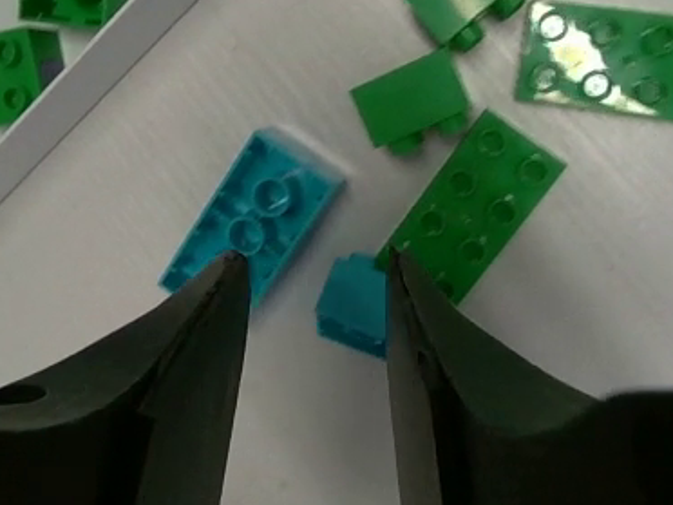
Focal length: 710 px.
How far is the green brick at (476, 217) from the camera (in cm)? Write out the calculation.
Actual size ≈ 3.0 cm
Endpoints: (431, 184), (507, 240)
Size in the image = √((507 − 431)² + (240 − 184)²) = 94 px
Distance from the camera = focal length × actual size / size in the image = 710 × 3.0 / 94 = 22.7 cm
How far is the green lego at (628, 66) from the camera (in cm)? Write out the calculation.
Actual size ≈ 3.0 cm
Endpoints: (623, 112), (636, 12)
Size in the image = √((636 − 623)² + (112 − 12)²) = 101 px
Distance from the camera = focal length × actual size / size in the image = 710 × 3.0 / 101 = 21.1 cm
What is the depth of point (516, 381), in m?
0.081
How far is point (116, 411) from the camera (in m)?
0.069
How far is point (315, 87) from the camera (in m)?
0.243
